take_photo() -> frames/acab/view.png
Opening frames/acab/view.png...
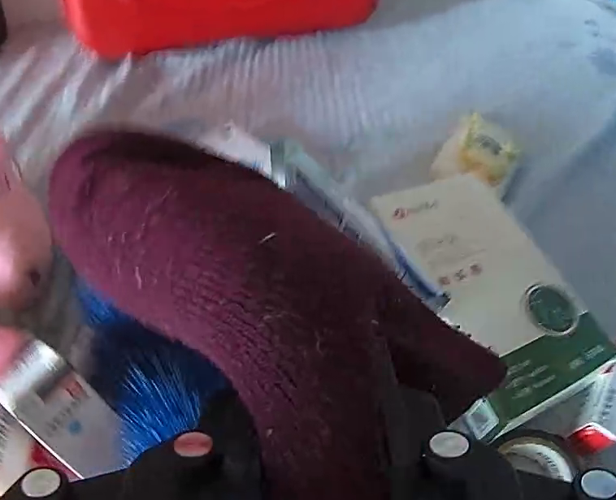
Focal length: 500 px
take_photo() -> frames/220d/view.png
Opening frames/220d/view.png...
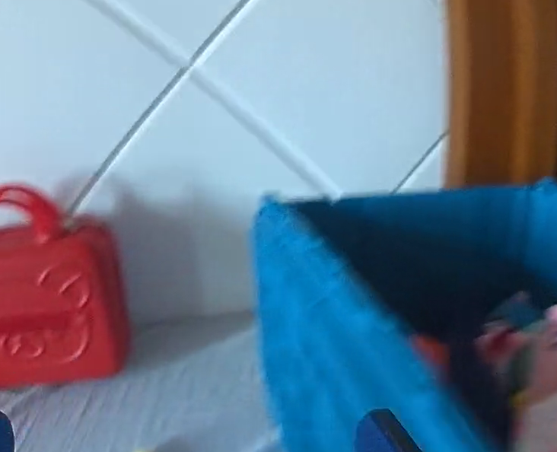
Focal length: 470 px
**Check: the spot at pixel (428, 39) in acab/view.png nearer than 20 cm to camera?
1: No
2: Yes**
1

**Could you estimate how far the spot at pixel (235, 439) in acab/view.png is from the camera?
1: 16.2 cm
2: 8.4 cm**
2

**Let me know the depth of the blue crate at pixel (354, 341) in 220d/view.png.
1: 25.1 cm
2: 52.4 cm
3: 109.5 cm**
1

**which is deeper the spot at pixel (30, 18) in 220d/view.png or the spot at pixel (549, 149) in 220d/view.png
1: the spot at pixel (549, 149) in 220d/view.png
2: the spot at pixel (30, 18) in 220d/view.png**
1

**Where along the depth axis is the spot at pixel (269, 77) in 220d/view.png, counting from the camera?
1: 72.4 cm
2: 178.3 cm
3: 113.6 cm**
1

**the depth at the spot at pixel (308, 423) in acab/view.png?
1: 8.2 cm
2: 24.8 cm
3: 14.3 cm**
1

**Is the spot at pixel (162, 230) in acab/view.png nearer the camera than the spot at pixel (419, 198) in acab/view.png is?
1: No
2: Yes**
2

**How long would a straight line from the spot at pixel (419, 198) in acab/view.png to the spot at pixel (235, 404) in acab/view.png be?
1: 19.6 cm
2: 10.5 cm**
1

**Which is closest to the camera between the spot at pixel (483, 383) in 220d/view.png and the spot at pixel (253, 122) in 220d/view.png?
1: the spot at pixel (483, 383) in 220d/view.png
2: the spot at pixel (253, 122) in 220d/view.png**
1

